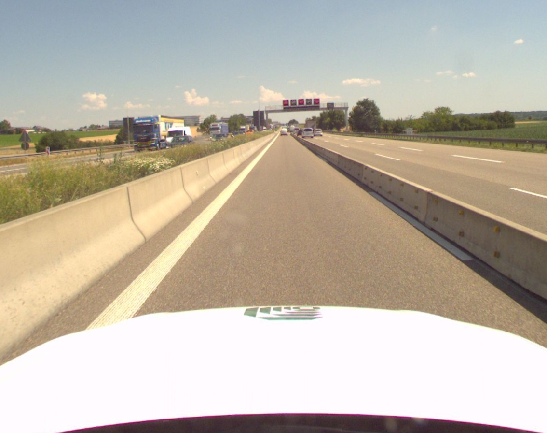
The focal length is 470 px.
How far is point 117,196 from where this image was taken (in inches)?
245

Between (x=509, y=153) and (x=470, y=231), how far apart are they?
23387 millimetres

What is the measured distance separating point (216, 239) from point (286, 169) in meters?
11.9

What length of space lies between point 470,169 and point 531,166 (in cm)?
266

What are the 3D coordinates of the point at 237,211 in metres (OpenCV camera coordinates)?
(-0.70, -0.13, 9.17)

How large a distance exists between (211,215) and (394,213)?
3.34 metres

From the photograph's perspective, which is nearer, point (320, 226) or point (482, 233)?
point (482, 233)

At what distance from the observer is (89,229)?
529 cm

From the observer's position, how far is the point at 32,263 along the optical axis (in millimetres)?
4141

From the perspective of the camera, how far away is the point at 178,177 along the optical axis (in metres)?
9.78

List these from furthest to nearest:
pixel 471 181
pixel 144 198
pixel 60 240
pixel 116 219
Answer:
1. pixel 471 181
2. pixel 144 198
3. pixel 116 219
4. pixel 60 240

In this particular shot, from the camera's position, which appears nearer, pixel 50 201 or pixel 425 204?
pixel 50 201

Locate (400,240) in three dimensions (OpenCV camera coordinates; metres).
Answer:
(1.76, 0.30, 6.65)

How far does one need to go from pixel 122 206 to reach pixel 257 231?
203cm

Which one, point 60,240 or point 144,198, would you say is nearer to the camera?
point 60,240

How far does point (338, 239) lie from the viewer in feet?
22.2

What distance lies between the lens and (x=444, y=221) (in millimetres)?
6811

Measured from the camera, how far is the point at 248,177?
1579 cm

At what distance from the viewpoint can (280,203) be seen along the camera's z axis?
10.1 m

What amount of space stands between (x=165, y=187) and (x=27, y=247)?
462 cm

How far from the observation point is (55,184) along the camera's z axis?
7.10 m

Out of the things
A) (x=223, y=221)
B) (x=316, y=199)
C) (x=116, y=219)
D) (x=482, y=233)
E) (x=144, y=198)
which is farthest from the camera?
(x=316, y=199)

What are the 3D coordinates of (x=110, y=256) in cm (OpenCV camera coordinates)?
(-186, 43, 551)
